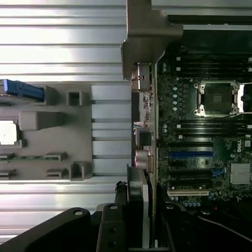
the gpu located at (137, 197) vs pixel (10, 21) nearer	the gpu located at (137, 197)
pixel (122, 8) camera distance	17.1 inches
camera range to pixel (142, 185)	4.8 inches
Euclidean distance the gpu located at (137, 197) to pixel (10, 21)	19.2 inches
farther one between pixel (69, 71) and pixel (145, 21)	pixel (69, 71)
